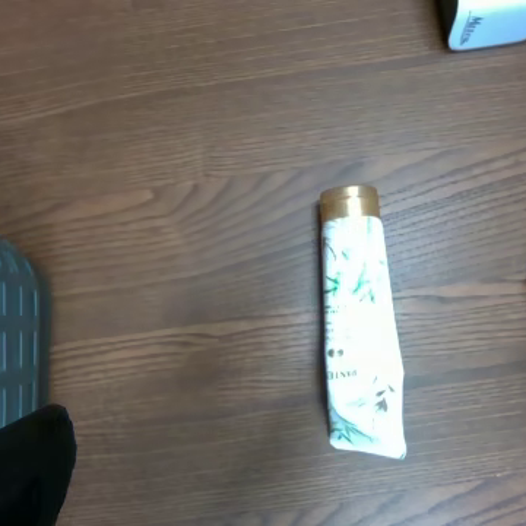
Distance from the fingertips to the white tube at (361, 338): 26.4cm.
